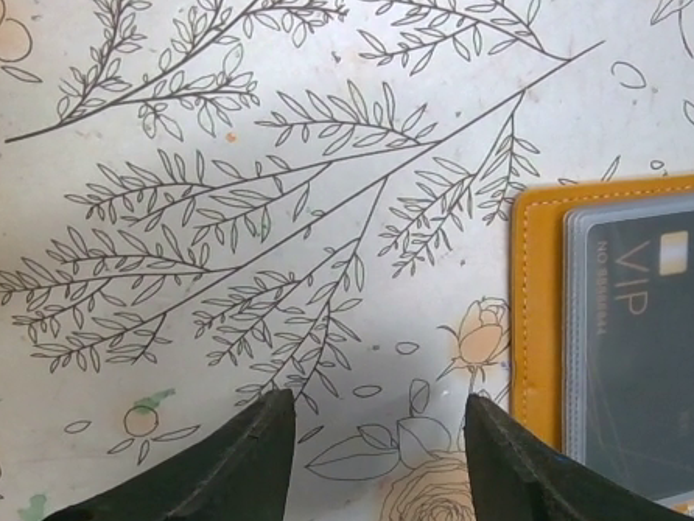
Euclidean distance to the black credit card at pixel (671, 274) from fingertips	86 mm
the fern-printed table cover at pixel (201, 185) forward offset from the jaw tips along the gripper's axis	33 mm
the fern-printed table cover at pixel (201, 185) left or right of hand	Left
